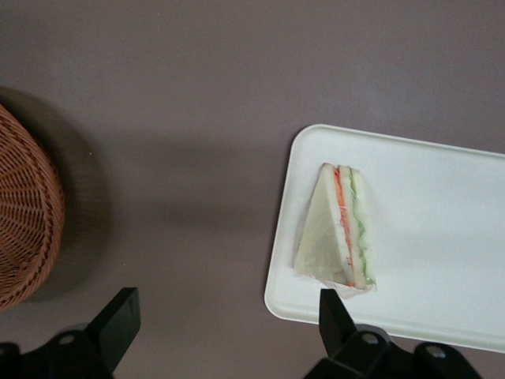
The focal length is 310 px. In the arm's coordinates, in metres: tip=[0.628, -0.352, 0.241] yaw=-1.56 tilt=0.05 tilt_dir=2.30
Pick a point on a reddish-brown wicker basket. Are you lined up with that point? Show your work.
Reddish-brown wicker basket: pixel (23, 230)
Going straight down, the gripper lands at: (251, 197)
Gap right in the picture ≈ -0.300 m
Gap up in the picture ≈ -0.038 m
Picture right, in the arm's axes = (cos(yaw), sin(yaw)) = (cos(-1.56), sin(-1.56)) = (0.011, -1.000)
Picture up, in the arm's axes = (-sin(yaw), cos(yaw)) = (1.000, 0.011)
Move = gap right · picture right + gap up · picture up = -0.300 · (0.011, -1.000) + (-0.038) · (1.000, 0.011) = (-0.041, 0.300) m
Goal = tip + move = (0.628, -0.352) + (-0.041, 0.300) = (0.587, -0.052) m
Distance to move = √((-0.041)² + 0.300²) = 0.303 m
Lined up (within 0.02 m)? 0.303 ≥ 0.02, so no
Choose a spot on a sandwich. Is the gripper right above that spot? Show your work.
Sandwich: pixel (339, 230)
Going straight down, the gripper lands at: (251, 197)
Gap right in the picture ≈ 0.101 m
Gap up in the picture ≈ -0.025 m
Picture right, in the arm's axes = (cos(yaw), sin(yaw)) = (cos(-1.56), sin(-1.56)) = (0.011, -1.000)
Picture up, in the arm's axes = (-sin(yaw), cos(yaw)) = (1.000, 0.011)
Move = gap right · picture right + gap up · picture up = 0.101 · (0.011, -1.000) + (-0.025) · (1.000, 0.011) = (-0.024, -0.101) m
Goal = tip + move = (0.628, -0.352) + (-0.024, -0.101) = (0.604, -0.453) m
Distance to move = √((-0.024)² + (-0.101)²) = 0.104 m
Lined up (within 0.02 m)? 0.104 ≥ 0.02, so no
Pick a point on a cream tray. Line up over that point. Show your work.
Cream tray: pixel (442, 237)
Going straight down, the gripper lands at: (251, 197)
Gap right in the picture ≈ 0.251 m
Gap up in the picture ≈ -0.055 m
Picture right, in the arm's axes = (cos(yaw), sin(yaw)) = (cos(-1.56), sin(-1.56)) = (0.011, -1.000)
Picture up, in the arm's axes = (-sin(yaw), cos(yaw)) = (1.000, 0.011)
Move = gap right · picture right + gap up · picture up = 0.251 · (0.011, -1.000) + (-0.055) · (1.000, 0.011) = (-0.052, -0.252) m
Goal = tip + move = (0.628, -0.352) + (-0.052, -0.252) = (0.576, -0.604) m
Distance to move = √((-0.052)² + (-0.252)²) = 0.257 m
Already lined up (within 0.02 m)? 0.257 ≥ 0.02, so no
